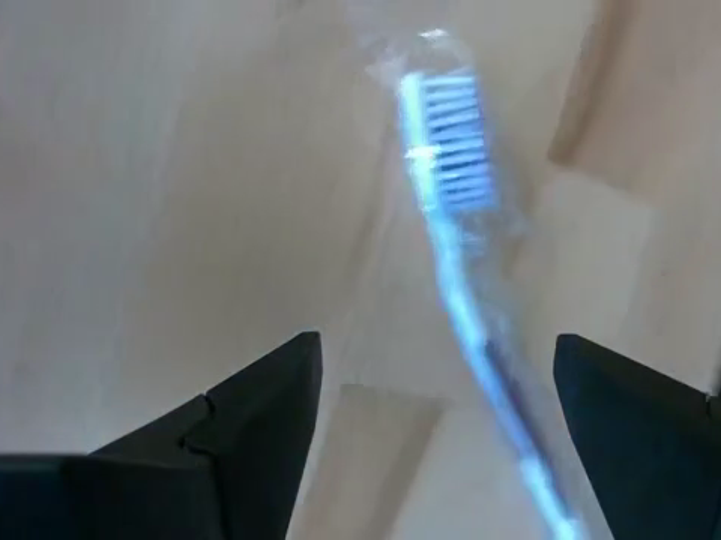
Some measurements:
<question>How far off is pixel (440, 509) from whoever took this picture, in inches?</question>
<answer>Somewhere near 5.6 inches.</answer>
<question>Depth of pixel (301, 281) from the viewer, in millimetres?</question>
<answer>117 millimetres from the camera.</answer>
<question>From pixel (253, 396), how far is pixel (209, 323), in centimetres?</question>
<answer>It comes to 4.4 centimetres.</answer>
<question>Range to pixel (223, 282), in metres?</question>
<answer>Its depth is about 0.112 metres.</answer>
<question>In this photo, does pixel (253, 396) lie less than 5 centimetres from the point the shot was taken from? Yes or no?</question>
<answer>No.</answer>
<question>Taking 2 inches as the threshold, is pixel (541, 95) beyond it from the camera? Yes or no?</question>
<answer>Yes.</answer>
